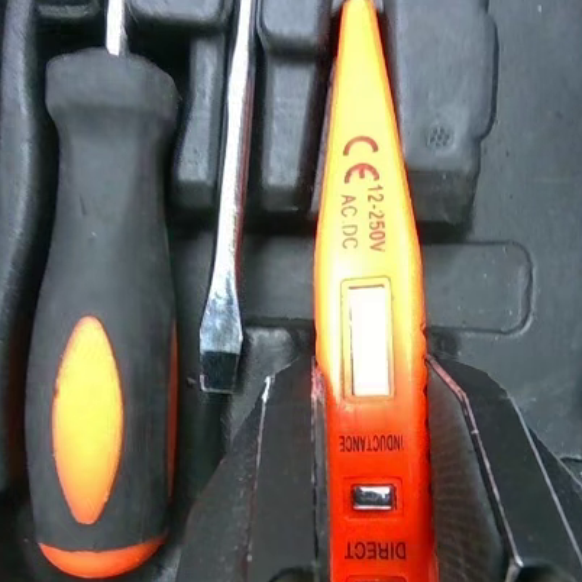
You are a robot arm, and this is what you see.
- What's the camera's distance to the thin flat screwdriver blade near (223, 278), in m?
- approximately 0.100 m
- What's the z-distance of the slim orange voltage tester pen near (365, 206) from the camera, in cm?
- approximately 9.5 cm
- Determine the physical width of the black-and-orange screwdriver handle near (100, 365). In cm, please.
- approximately 2.3 cm
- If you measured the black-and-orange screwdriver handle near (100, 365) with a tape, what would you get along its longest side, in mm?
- approximately 90 mm
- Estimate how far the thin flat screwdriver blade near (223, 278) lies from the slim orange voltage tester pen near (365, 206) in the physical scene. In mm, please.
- approximately 28 mm
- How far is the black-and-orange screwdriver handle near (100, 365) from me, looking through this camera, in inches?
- approximately 3.7 in
